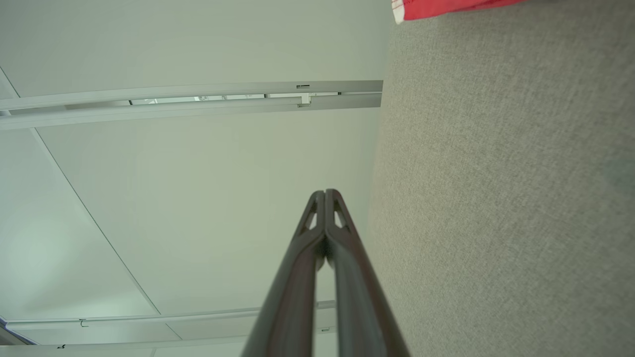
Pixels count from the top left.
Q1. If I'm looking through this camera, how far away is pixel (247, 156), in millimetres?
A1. 564

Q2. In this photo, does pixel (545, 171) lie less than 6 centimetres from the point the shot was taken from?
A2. No

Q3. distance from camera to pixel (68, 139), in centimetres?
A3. 57.5

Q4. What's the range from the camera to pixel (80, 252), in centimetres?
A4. 72.5

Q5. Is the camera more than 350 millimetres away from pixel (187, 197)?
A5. Yes

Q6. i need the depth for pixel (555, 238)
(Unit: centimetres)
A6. 12.7

